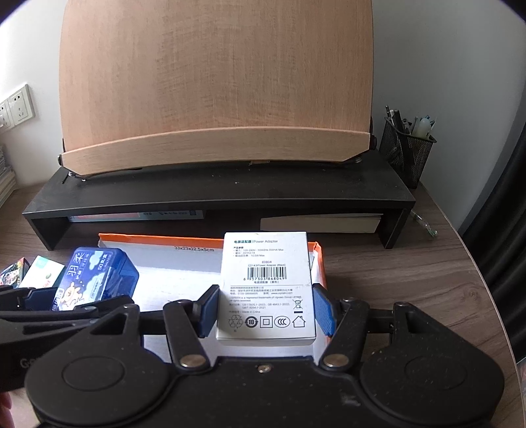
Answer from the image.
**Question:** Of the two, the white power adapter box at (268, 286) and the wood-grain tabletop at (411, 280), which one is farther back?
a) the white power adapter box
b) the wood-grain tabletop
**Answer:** b

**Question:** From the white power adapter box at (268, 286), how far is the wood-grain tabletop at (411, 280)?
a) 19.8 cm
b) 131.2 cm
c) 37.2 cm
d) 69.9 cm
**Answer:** a

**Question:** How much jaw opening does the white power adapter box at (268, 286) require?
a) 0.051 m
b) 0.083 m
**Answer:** a

